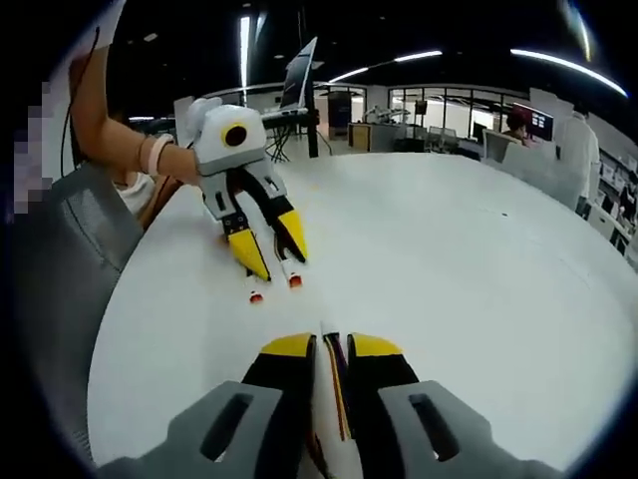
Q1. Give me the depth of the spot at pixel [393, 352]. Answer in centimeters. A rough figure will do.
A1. 9 centimeters

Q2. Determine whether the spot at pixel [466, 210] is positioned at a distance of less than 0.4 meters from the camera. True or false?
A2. true

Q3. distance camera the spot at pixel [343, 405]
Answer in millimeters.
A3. 87 millimeters

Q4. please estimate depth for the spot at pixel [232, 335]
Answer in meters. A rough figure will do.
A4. 0.13 meters

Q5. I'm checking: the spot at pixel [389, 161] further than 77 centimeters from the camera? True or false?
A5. false

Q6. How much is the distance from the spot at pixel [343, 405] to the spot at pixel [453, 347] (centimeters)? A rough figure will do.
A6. 8 centimeters

